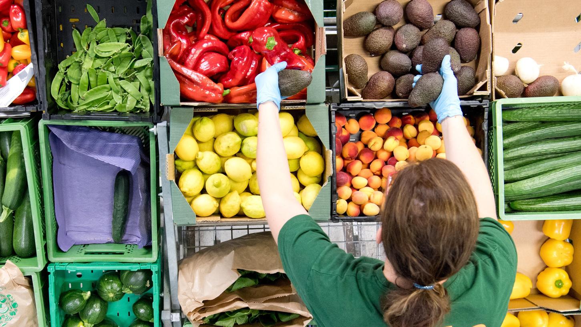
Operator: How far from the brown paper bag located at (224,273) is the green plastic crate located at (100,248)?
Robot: 36 centimeters.
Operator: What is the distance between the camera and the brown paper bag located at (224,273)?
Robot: 137 centimeters.
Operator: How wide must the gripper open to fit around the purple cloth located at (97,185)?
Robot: 27 centimeters.
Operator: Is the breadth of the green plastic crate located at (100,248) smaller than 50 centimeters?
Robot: Yes.
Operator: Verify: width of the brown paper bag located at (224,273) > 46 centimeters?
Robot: No.
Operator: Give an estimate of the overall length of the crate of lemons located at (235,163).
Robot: 37 centimeters.
